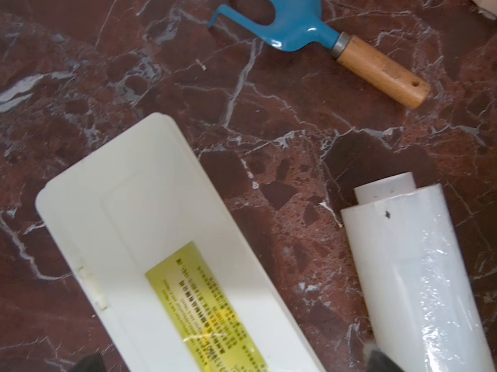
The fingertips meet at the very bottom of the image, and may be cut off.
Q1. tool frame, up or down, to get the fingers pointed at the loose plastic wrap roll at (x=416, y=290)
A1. Down

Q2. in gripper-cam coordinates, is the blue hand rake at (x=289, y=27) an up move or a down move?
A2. Up

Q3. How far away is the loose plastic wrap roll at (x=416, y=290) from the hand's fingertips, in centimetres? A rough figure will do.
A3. 15 centimeters

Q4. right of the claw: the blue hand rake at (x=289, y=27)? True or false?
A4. True

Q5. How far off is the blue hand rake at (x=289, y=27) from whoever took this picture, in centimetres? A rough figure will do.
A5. 24 centimeters

